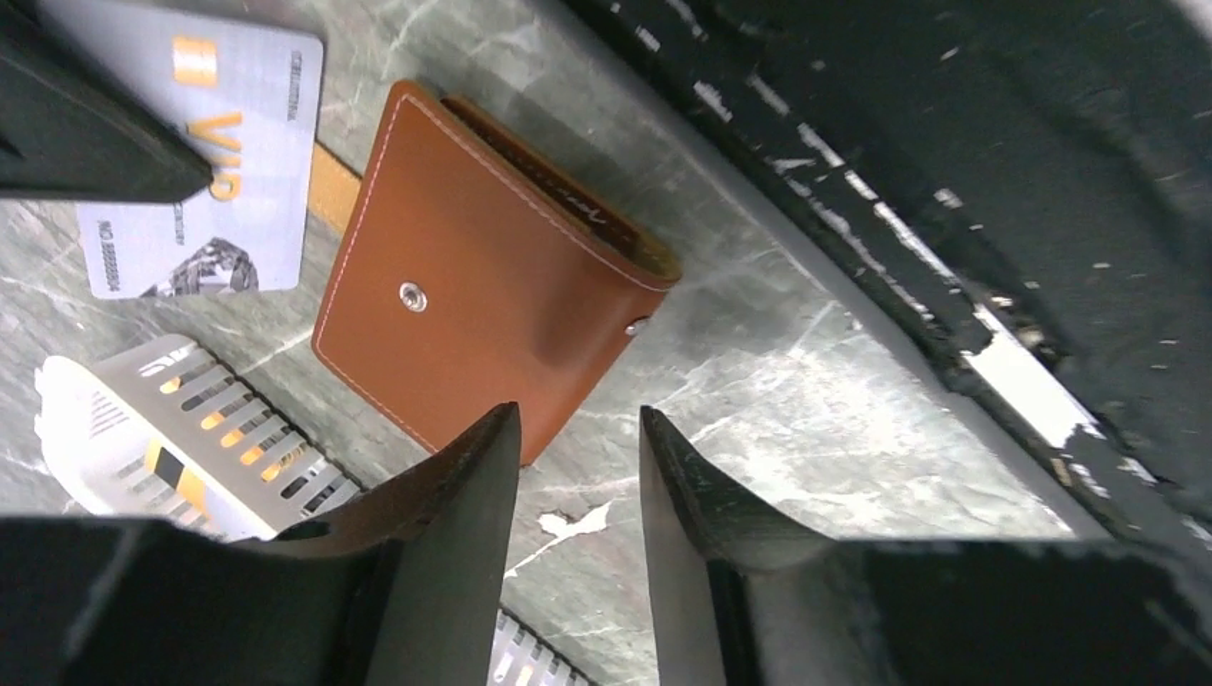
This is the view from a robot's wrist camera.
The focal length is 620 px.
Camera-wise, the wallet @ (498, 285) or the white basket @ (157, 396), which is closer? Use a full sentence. Looking at the wallet @ (498, 285) and the white basket @ (157, 396), what sits nearer the lens is the wallet.
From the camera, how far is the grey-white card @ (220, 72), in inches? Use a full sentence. Relative to the camera, the grey-white card @ (220, 72) sits at a depth of 5.8 in.
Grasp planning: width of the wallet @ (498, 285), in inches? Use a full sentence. The width across the wallet @ (498, 285) works out to 3.1 in.
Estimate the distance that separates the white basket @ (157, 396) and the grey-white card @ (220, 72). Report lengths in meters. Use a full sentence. A string stretched from the white basket @ (157, 396) to the grey-white card @ (220, 72) would measure 0.130 m.
